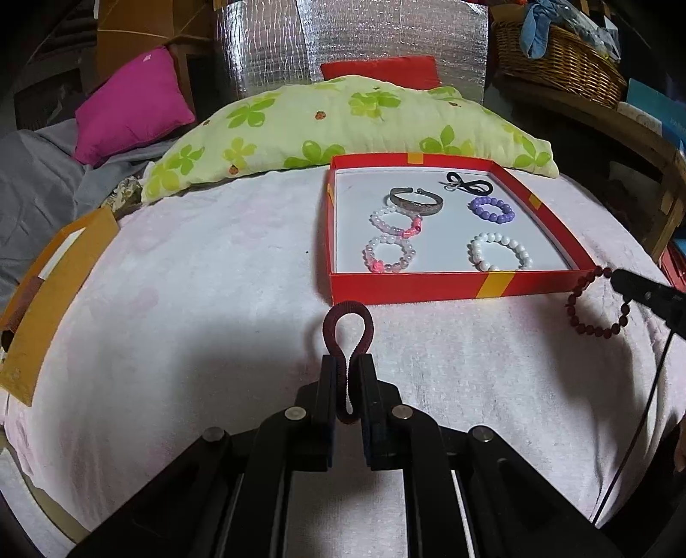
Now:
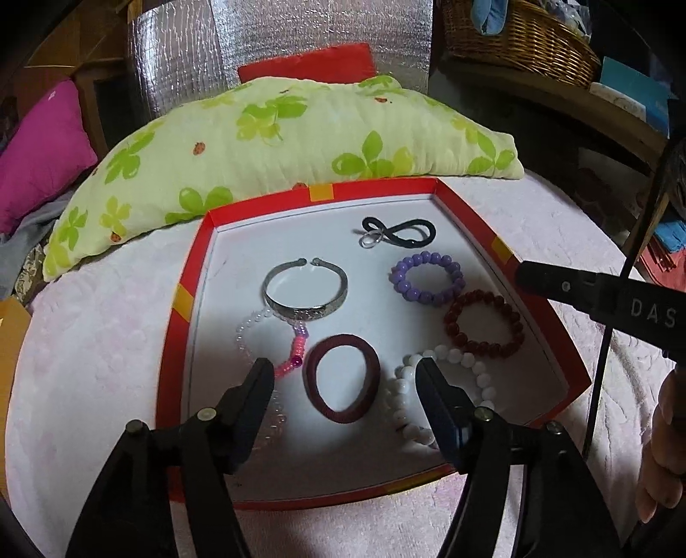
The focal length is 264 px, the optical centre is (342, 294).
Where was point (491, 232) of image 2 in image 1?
[529, 192]
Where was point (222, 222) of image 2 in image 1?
[343, 166]
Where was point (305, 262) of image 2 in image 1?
[411, 190]
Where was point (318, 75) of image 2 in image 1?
[394, 79]
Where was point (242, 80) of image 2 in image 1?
[327, 75]
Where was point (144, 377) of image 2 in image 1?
[288, 239]
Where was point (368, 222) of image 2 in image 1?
[450, 175]
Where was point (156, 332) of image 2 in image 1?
[297, 217]
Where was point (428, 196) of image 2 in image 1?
[485, 173]
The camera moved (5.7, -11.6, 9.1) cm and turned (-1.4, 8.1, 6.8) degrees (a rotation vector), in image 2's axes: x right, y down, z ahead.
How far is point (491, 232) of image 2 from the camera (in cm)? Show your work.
Match in image 1: (529, 192)
Lens distortion: too large to triangulate
Depth ≈ 20.9 cm
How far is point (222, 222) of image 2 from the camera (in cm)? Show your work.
Match in image 1: (343, 166)
Lens distortion: too large to triangulate
Depth ≈ 25.9 cm
